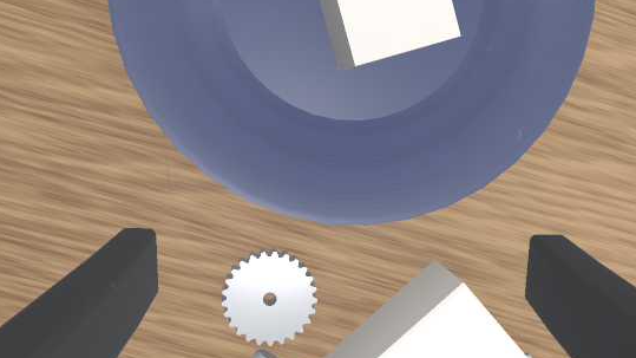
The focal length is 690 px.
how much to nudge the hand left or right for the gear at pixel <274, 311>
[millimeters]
Left: 23 millimeters.
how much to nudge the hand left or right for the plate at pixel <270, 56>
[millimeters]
Left: 25 millimeters.
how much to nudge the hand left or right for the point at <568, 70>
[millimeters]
Right: 95 millimeters.
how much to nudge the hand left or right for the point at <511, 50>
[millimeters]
Right: 73 millimeters.
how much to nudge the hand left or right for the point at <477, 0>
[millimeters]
Right: 60 millimeters.
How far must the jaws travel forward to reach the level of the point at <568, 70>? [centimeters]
Approximately 12.7 centimeters.
